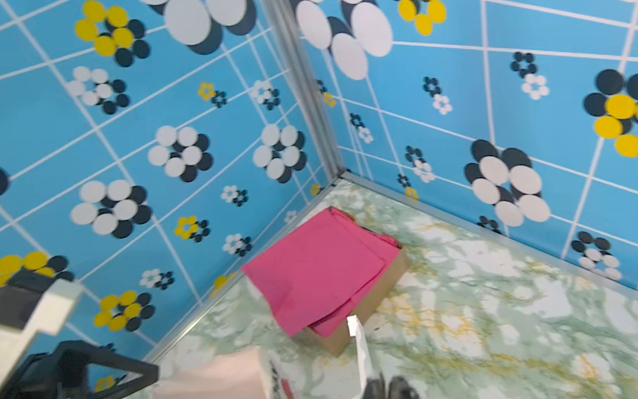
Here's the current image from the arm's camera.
Q1. How far into the scene is point (64, 162), counting from the camera? [cm]
A1. 67.4 centimetres

Q2. Looking at this photo, what's the depth of point (483, 157)? [cm]
A2. 64.1 centimetres

Q3. Ranking point (593, 330) and point (297, 134) by distance from the camera, which comes out farther?
A3. point (297, 134)

Q4. Which of these is closer to the viewer: point (140, 329) or point (32, 257)?
A4. point (32, 257)

Q5. From the camera, how far is point (370, 145)? [cm]
A5. 87.5 centimetres

